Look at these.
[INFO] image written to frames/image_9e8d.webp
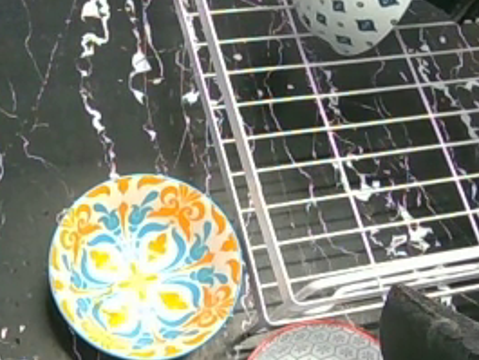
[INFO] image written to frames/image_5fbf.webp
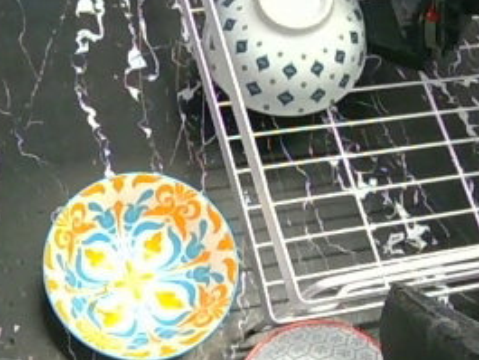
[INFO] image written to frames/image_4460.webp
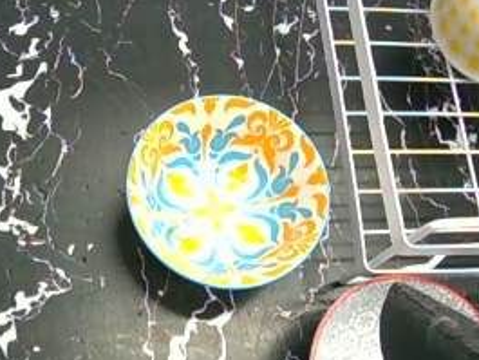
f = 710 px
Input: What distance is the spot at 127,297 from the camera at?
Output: 0.435 m
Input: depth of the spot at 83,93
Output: 0.478 m
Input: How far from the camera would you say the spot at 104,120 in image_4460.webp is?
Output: 0.474 m
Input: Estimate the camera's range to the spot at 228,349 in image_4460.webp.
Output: 0.437 m
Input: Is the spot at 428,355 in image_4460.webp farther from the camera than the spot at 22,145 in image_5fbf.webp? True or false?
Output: false
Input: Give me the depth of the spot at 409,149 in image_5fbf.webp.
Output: 0.578 m
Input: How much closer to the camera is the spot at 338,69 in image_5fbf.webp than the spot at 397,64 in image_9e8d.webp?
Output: 0.132 m
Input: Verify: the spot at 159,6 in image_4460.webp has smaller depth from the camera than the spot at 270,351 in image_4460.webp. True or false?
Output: false
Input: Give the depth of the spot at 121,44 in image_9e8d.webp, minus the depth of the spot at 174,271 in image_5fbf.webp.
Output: 0.081 m
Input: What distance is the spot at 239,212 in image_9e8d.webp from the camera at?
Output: 0.468 m
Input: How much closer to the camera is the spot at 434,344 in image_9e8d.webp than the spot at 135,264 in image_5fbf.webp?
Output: 0.353 m
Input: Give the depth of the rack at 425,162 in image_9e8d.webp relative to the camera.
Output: 0.582 m
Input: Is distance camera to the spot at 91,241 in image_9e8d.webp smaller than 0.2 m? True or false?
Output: false
